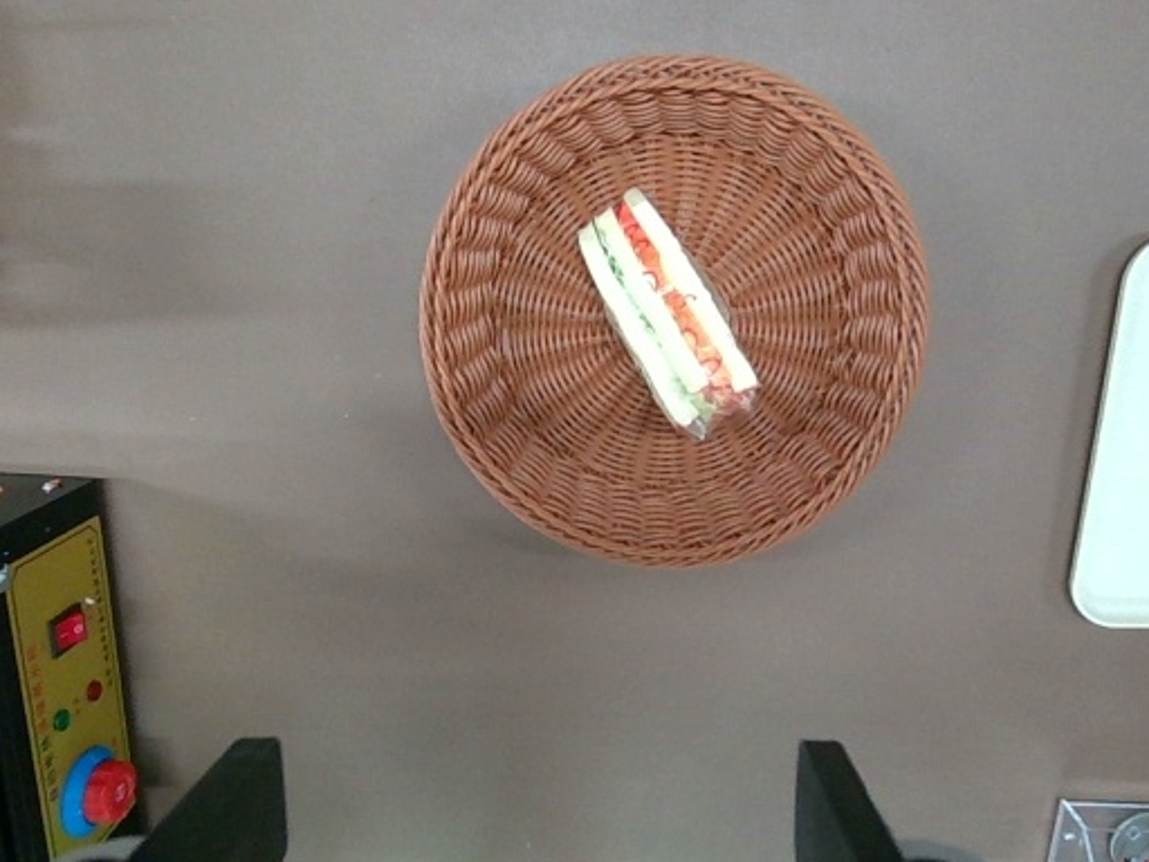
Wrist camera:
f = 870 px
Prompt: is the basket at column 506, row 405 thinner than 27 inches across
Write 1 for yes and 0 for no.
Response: 1

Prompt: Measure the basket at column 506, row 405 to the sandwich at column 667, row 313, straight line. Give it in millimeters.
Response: 142 millimeters

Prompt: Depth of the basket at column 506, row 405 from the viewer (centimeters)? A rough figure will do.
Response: 55 centimeters

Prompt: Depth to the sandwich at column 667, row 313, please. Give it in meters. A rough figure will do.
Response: 0.46 meters

